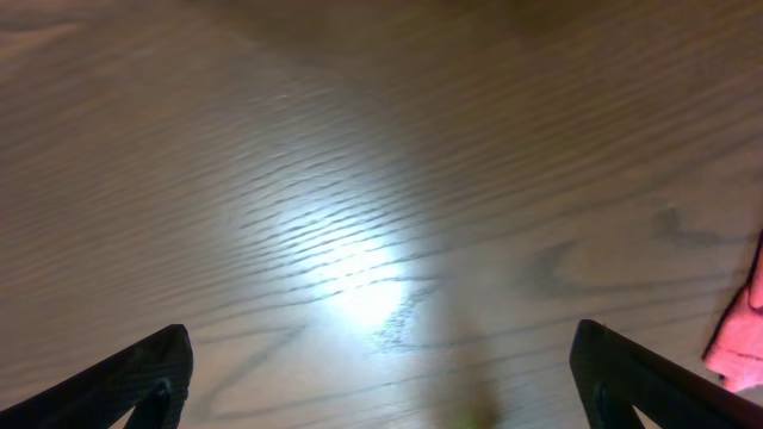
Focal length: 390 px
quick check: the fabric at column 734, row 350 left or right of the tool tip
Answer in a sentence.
Relative to the end effector, the fabric at column 734, row 350 falls on the right.
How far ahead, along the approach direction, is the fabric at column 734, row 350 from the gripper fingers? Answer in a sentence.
The fabric at column 734, row 350 lies ahead of the gripper tips, along the gripper axis, by 11.4 centimetres.
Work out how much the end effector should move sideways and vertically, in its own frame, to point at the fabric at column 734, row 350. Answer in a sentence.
The alignment correction needed for the fabric at column 734, row 350 in gripper coordinates is 22.4 centimetres right and 10.9 centimetres down.
